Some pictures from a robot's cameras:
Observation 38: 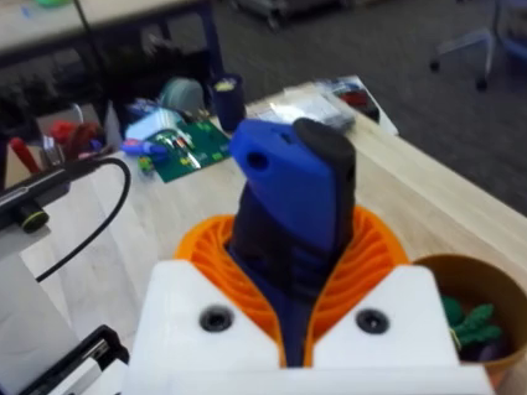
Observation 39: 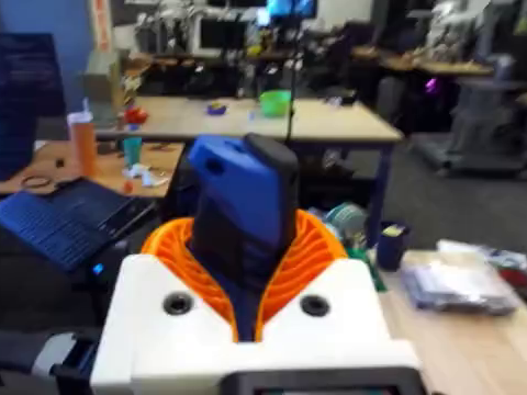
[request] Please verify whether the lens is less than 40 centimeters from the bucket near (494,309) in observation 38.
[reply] No
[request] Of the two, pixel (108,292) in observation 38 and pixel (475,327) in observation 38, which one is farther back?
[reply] Pixel (108,292) in observation 38
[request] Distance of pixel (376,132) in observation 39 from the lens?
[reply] Roughly 228.8 centimeters
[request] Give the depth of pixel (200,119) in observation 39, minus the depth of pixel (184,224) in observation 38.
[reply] 164.5 centimeters
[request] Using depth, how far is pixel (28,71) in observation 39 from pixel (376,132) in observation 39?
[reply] Roughly 176.4 centimeters
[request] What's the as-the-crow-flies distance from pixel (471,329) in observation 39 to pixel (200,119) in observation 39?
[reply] Roughly 191.0 centimeters
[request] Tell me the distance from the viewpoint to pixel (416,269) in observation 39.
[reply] Roughly 88.6 centimeters
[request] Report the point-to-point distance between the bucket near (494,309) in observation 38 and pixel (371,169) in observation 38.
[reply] Roughly 35.7 centimeters
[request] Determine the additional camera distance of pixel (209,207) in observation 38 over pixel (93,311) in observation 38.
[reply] Roughly 15.9 centimeters
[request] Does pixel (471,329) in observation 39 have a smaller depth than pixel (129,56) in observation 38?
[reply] Yes
